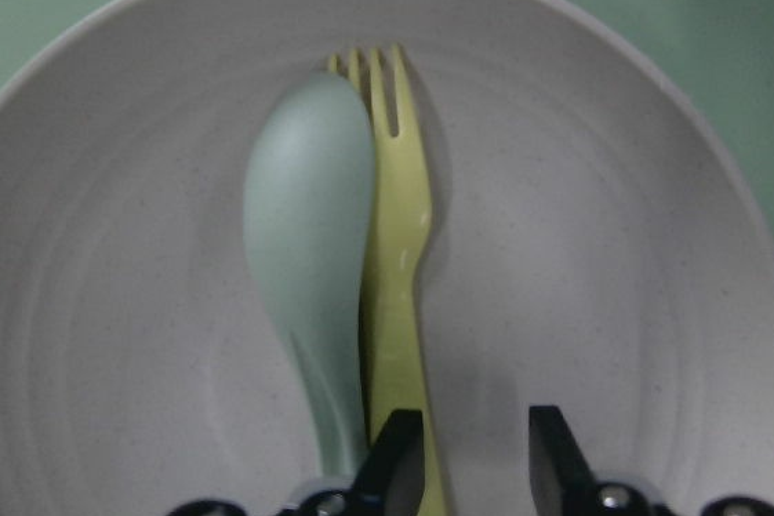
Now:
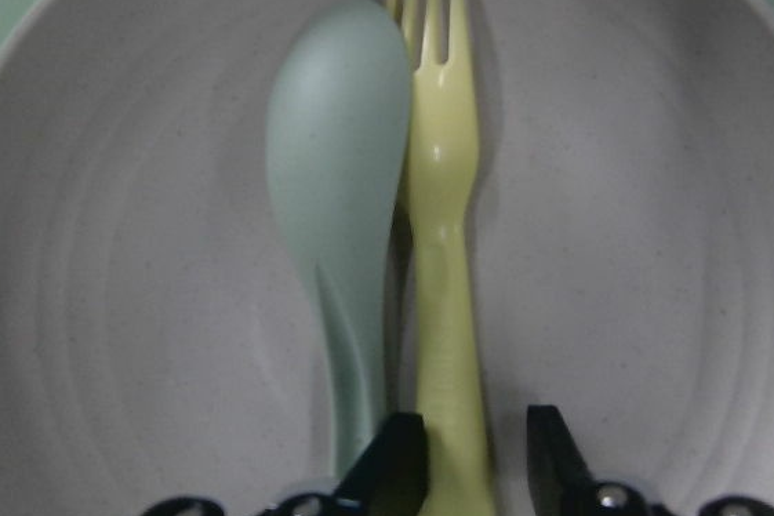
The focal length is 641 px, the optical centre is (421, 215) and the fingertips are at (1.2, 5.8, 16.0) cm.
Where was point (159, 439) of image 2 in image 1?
[116, 496]
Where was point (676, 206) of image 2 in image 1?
[615, 283]
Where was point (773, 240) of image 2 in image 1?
[705, 323]
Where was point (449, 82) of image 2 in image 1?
[400, 155]
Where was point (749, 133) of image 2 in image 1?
[684, 216]
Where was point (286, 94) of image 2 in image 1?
[262, 165]
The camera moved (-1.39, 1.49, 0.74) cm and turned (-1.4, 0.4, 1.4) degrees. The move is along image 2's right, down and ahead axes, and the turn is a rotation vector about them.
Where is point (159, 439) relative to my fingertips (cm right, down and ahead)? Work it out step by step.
Match in image 1: (116, 496)
Lens distortion: small
Without the rotation = (116, 496) rotated by (1.4, -0.4, -1.4) degrees = (120, 486)
Shift in y = 486 − 439 = 47 px
Pixels from centre = 486 − 215 = 271 px
Depth = (focal length × move down − pixels from centre × move ahead) ÷ shift = (641 × 1.49 − 271 × 0.74) ÷ 47 = (955.09 − 200.54) ÷ 47 = 754.55 ÷ 47 = 16.1 cm
Right of the camera = (x − centre x) × depth ÷ focal length = (159 − 421) × 16.1 ÷ 641 = -6.6 cm
Down from the camera = (y − centre y) × depth ÷ focal length = (439 − 215) × 16.1 ÷ 641 = 5.6 cm
From the fingertips = (right, down, depth) − fingertips = (-6.6, 5.6, 16.1) − (1.2, 5.8, 16.0) = (-7.8, -0.2, 0.1) cm
Between the fingers? no
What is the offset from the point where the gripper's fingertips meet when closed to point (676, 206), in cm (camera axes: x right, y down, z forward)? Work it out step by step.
Match in image 1: (615, 283)
Lens distortion: small
Without the rotation = (615, 283) rotated by (1.4, -0.4, -1.4) degrees = (611, 262)
Shift in x = 611 − 676 = -65 px
Pixels from centre = 611 − 421 = 190 px
Depth = (focal length × move right − pixels from centre × move ahead) ÷ shift = (641 × (-1.39) − 190 × 0.74) ÷ (-65) = (-890.99 − 140.6) ÷ (-65) = -1031.59 ÷ (-65) = 15.9 cm
Right of the camera = (x − centre x) × depth ÷ focal length = (676 − 421) × 15.9 ÷ 641 = 6.3 cm
Down from the camera = (y − centre y) × depth ÷ focal length = (206 − 215) × 15.9 ÷ 641 = -0.2 cm
From the fingertips = (right, down, depth) − fingertips = (6.3, -0.2, 15.9) − (1.2, 5.8, 16.0) = (5.1, -6.0, -0.1) cm
Between the fingers? no
